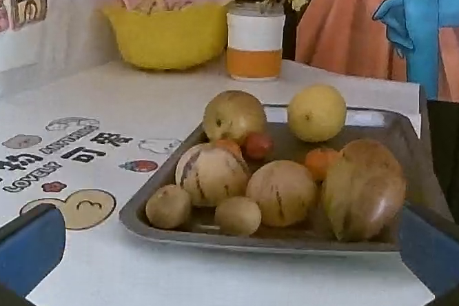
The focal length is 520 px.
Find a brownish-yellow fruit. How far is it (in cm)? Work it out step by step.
Position in the image: (234, 114)
Edges: (204, 115), (265, 118)
Apparent span = sqrt((265 - 204)**2 + (118 - 115)**2) = 61 px
True span ~ 5.5 cm
Depth = focal length * true span / apparent span = 520 * 5.5 / 61 = 46.9 cm
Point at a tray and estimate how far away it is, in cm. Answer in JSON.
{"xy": [388, 127], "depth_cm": 51.7}
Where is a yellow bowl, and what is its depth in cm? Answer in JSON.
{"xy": [189, 36], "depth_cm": 73.1}
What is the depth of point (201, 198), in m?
0.339
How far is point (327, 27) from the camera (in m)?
1.052
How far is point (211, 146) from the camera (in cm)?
35.4
